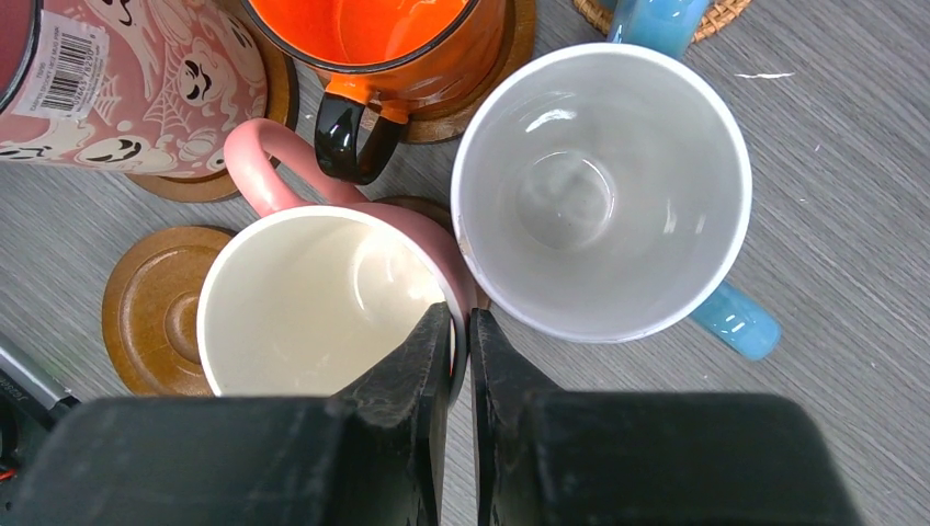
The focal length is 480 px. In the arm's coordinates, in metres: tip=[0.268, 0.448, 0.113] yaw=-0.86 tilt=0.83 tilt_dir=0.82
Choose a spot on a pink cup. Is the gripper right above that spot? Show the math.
Pink cup: at (327, 278)
Going straight down, the gripper lands at: (482, 287)
Error right in the picture ≈ -0.053 m
Error up in the picture ≈ 0.009 m
Picture right, in the arm's axes = (cos(yaw), sin(yaw)) = (cos(-0.86), sin(-0.86)) = (0.652, -0.758)
Picture up, in the arm's axes = (-sin(yaw), cos(yaw)) = (0.758, 0.652)
Move = error right × picture right + error up × picture up = -0.053 × (0.652, -0.758) + 0.009 × (0.758, 0.652) = (-0.028, 0.046) m
Target = tip + move = (0.268, 0.448) + (-0.028, 0.046) = (0.240, 0.494) m
Length of the move = √((-0.028)² + 0.046²) = 0.054 m
Lined up (within 0.02 m)? 0.054 ≥ 0.02, so no
